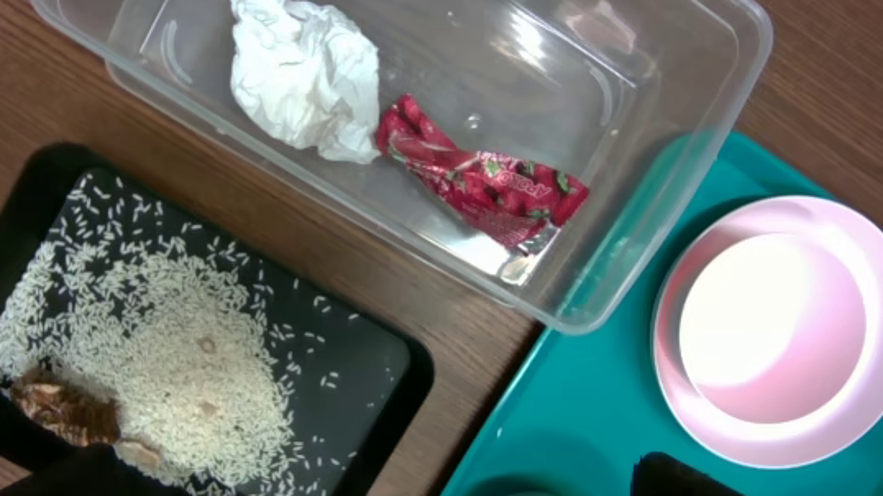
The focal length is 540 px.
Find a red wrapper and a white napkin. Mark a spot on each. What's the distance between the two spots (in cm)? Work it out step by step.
Red wrapper: at (511, 194), depth ≈ 30.6 cm
White napkin: at (306, 55), depth ≈ 30.6 cm
Gap in the image plane ≈ 14.3 cm
Depth gap = 30.6 - 30.6 = 0.0 cm
Straight-line distance = √(gap in the image plane² + depth gap²) = √(14.3² + 0.0²) = 14.3 cm
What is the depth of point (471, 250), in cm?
35.8
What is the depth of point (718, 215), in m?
0.368
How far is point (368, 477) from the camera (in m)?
0.357
